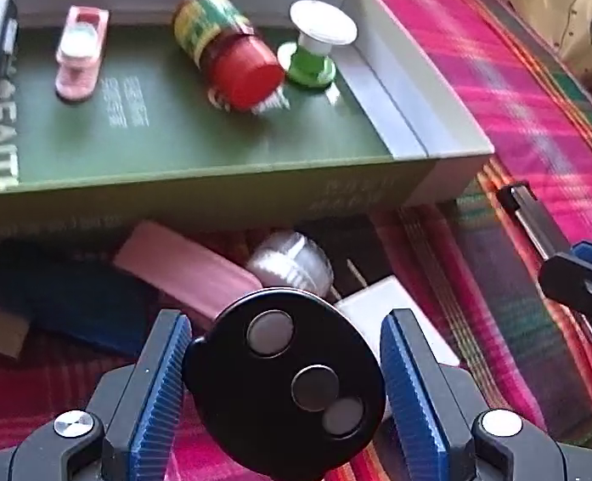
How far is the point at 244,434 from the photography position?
0.11 m

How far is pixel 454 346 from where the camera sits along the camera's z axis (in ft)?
0.65

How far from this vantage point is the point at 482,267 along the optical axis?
22.6 cm

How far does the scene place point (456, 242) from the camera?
0.753 feet

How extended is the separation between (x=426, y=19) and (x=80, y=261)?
0.32 meters

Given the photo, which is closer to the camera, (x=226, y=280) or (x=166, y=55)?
(x=226, y=280)

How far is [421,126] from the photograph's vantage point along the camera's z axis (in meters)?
0.26

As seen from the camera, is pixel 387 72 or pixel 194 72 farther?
pixel 387 72

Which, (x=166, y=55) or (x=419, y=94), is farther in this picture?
(x=419, y=94)

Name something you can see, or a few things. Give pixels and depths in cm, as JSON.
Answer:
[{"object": "red-capped bottle", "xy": [229, 48], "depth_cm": 21.1}, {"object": "green cardboard box lid", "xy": [149, 197], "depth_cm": 15.5}]

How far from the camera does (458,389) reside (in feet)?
0.30

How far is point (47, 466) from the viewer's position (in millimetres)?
68

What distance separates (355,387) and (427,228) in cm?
13.0

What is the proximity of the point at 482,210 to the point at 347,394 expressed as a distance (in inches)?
6.55

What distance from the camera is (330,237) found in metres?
0.21

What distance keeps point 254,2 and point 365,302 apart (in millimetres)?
188

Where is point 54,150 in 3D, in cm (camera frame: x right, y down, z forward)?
(-9.2, -3.3, 18.3)

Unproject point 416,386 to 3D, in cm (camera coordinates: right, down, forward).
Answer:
(2.2, 2.7, 9.3)
